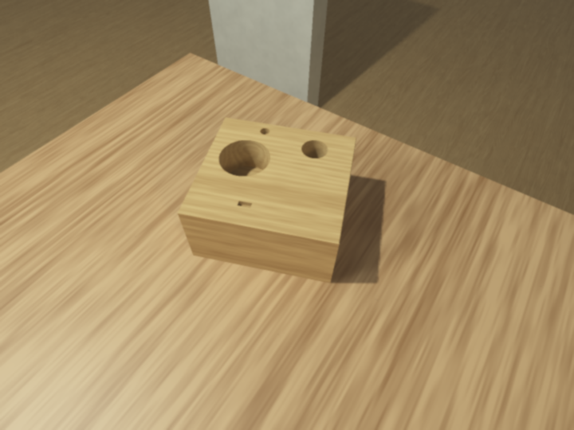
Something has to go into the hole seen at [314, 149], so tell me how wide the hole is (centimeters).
2.4 centimetres
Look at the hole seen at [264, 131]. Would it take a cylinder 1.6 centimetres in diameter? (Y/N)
N
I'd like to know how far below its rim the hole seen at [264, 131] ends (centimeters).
0.6 centimetres
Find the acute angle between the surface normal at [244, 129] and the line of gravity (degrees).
0 degrees
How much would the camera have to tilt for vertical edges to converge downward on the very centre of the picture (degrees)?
37 degrees
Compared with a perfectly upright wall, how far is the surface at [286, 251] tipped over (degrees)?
0 degrees
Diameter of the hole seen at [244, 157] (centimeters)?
4.5 centimetres
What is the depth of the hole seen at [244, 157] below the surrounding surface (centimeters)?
3.4 centimetres
